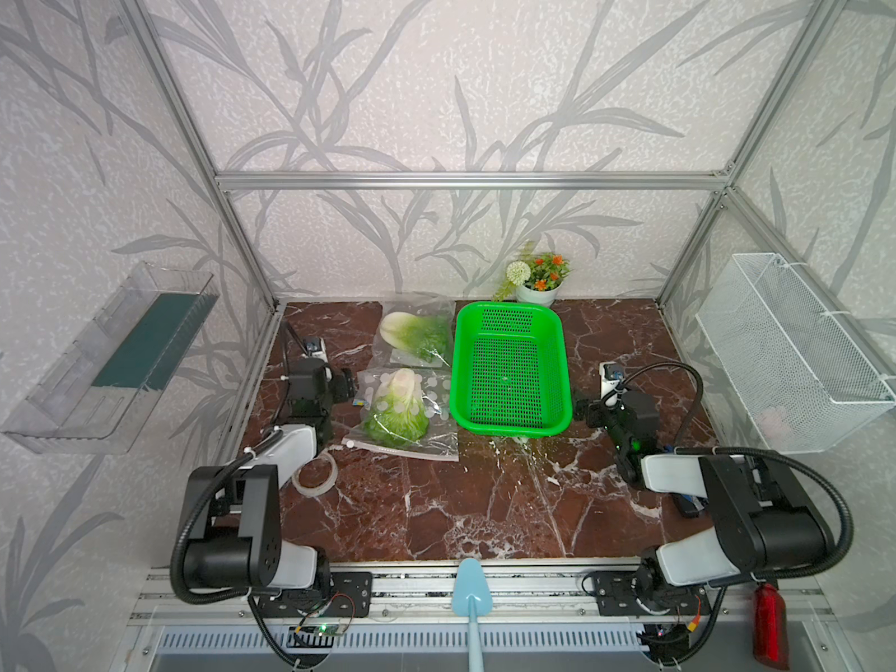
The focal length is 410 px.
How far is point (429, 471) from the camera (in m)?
0.902
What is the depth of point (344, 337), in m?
1.151
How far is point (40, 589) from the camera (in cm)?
57.4
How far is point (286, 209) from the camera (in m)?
1.035
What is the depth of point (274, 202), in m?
1.019
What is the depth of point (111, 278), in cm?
69.4
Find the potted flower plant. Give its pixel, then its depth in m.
(533, 280), 1.105 m
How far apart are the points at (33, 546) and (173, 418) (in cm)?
30.8
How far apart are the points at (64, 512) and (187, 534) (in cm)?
38.0
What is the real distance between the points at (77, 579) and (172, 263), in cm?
56.9
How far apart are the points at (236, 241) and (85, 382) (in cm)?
52.4
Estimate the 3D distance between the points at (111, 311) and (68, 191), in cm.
19.1
